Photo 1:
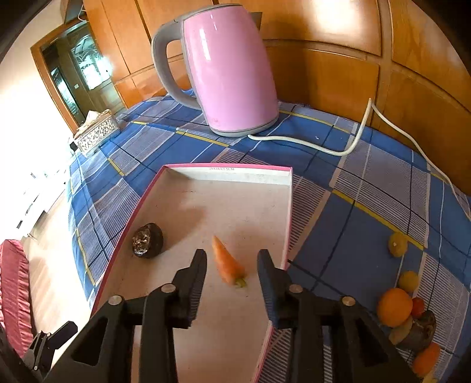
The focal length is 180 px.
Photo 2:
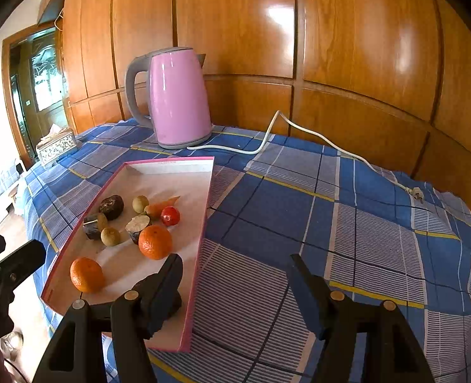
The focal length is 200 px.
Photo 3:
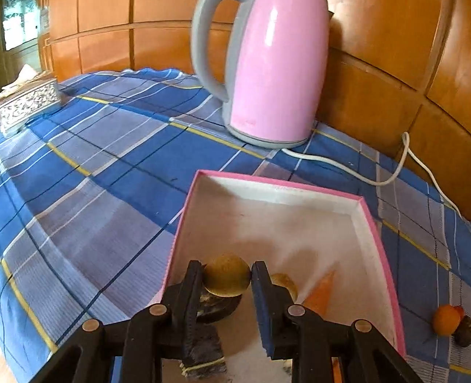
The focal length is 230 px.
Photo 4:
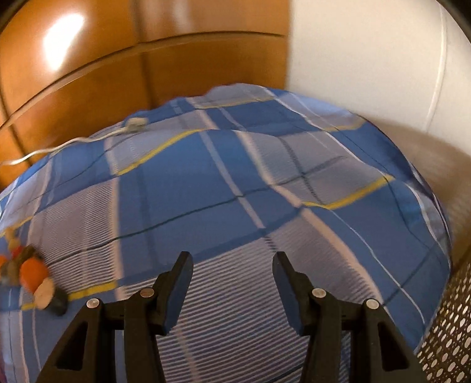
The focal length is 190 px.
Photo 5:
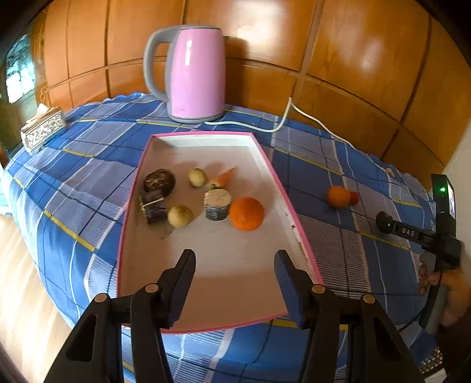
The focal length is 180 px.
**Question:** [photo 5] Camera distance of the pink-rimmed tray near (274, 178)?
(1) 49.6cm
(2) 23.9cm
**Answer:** 2

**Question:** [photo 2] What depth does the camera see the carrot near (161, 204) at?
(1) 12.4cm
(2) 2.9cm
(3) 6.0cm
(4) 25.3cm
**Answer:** 4

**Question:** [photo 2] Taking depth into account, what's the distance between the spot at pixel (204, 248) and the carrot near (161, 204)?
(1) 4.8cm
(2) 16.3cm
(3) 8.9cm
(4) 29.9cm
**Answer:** 3

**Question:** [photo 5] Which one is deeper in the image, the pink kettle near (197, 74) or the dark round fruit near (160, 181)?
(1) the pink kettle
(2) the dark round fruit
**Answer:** 1

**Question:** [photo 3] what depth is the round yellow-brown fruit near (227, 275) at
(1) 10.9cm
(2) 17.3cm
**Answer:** 1

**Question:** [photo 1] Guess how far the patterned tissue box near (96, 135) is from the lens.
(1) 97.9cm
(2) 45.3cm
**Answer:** 2

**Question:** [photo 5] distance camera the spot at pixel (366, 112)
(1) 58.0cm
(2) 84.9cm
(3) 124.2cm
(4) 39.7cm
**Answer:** 4

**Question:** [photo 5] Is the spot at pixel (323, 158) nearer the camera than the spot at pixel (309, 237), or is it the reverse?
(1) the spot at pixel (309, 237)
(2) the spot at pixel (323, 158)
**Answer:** 1

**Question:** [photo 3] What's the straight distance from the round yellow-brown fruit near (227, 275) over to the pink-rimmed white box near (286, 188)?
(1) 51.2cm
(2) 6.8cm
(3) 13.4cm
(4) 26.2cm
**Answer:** 3

